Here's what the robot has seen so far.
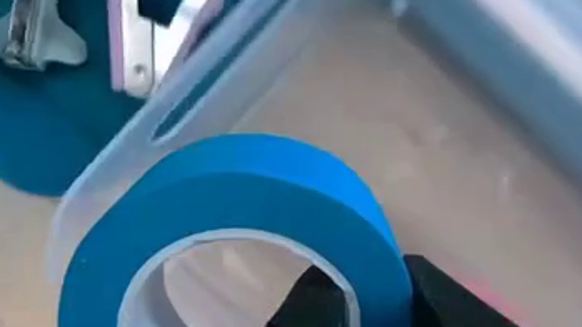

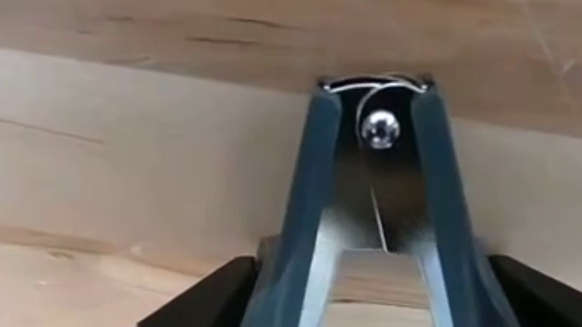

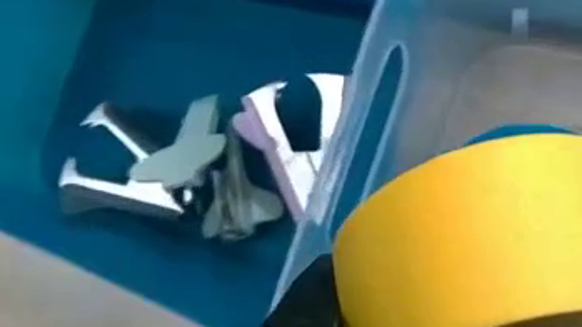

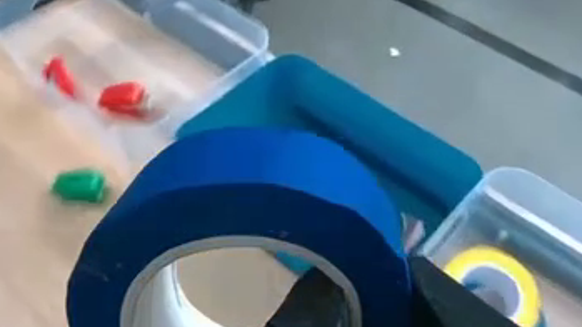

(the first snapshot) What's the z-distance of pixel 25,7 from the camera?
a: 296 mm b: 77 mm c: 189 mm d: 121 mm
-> c: 189 mm
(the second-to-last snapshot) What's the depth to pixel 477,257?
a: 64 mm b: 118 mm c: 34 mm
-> a: 64 mm
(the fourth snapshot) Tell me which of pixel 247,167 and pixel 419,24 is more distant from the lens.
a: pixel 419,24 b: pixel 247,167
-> a: pixel 419,24
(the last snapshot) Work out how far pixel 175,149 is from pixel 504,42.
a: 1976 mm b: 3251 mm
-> a: 1976 mm
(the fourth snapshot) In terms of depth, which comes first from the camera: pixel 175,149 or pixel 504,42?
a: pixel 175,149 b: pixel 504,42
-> a: pixel 175,149
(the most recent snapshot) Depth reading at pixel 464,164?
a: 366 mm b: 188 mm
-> a: 366 mm
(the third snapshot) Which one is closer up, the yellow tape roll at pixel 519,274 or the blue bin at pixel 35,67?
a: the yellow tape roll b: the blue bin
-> a: the yellow tape roll
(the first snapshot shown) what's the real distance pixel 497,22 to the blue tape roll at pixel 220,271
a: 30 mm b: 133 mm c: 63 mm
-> b: 133 mm
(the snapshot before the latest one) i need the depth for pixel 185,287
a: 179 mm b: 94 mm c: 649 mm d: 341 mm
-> a: 179 mm
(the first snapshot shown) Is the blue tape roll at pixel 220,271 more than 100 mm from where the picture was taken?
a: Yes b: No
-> a: Yes
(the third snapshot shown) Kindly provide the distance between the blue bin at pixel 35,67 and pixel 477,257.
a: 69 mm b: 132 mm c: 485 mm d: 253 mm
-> d: 253 mm
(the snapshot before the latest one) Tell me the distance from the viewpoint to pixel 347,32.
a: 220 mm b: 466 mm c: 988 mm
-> a: 220 mm
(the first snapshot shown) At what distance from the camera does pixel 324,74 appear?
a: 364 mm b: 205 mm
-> b: 205 mm
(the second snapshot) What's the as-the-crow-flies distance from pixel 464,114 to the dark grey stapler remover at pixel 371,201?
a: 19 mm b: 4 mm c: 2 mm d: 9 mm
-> a: 19 mm
